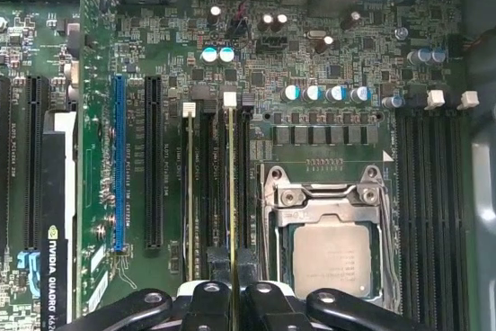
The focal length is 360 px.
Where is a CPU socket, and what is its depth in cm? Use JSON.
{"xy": [331, 253], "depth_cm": 19.3}
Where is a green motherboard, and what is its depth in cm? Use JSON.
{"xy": [317, 58], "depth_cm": 20.5}
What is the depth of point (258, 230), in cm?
19.5
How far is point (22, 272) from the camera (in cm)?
18.6
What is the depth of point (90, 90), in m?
0.132
